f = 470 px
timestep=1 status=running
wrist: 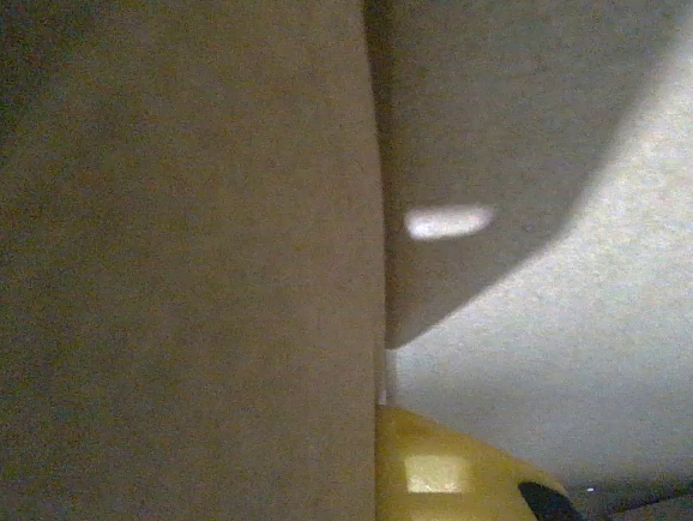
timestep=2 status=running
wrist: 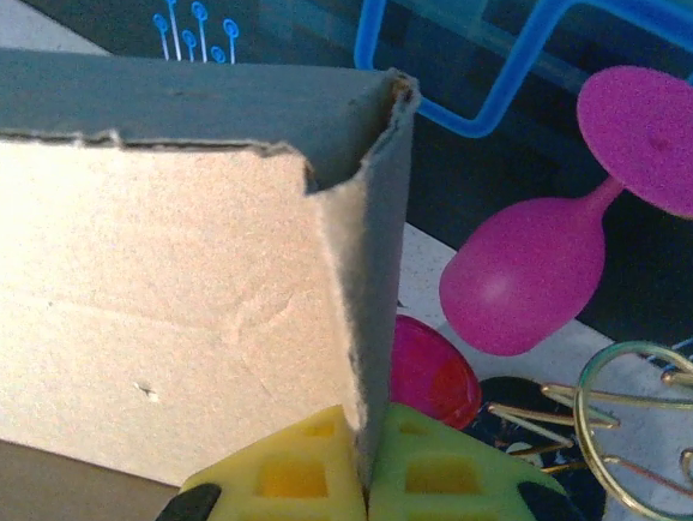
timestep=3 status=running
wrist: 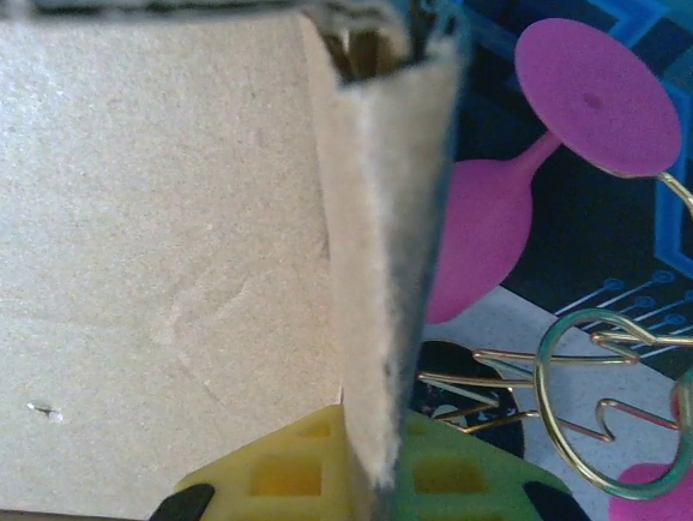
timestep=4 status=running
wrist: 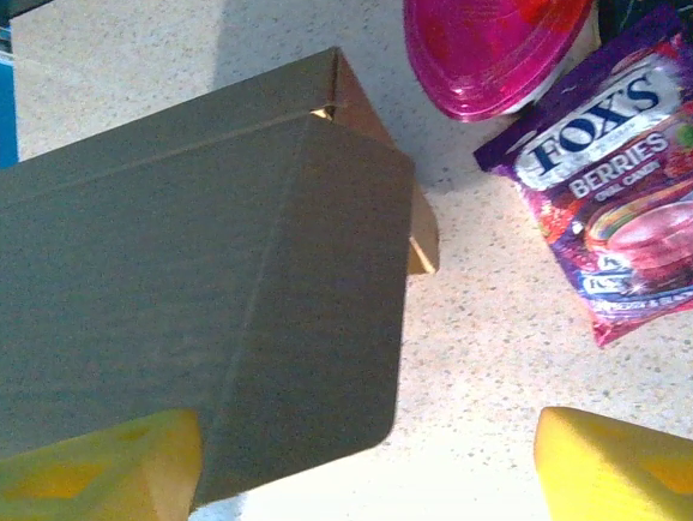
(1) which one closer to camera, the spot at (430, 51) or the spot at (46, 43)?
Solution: spot at (430, 51)
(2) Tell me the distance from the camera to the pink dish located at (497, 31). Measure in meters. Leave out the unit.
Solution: 0.23
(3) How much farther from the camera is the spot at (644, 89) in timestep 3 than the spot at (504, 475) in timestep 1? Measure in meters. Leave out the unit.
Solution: 0.12
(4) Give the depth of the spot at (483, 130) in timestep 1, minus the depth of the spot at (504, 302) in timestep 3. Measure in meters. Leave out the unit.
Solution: -0.42
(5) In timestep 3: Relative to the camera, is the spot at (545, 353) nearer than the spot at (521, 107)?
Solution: yep
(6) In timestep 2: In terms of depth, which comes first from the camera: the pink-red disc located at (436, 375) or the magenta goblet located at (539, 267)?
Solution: magenta goblet
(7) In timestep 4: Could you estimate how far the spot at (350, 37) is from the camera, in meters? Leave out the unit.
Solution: 0.39
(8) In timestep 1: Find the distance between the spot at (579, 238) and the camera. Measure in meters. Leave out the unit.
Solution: 0.10
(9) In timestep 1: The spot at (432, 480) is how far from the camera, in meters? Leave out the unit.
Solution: 0.07
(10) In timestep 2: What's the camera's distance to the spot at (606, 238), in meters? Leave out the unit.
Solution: 0.39
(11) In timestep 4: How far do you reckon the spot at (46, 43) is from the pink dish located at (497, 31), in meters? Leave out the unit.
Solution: 0.61
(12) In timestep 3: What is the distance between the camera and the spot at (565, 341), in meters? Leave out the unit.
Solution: 0.50
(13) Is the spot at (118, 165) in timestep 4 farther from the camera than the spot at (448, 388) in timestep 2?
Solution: nope
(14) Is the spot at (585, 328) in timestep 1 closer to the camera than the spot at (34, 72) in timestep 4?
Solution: yep
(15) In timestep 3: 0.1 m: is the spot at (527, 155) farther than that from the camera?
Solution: yep
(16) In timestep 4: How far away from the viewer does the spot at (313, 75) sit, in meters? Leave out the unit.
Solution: 0.22
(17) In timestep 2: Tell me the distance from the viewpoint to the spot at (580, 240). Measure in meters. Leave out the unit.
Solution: 0.23
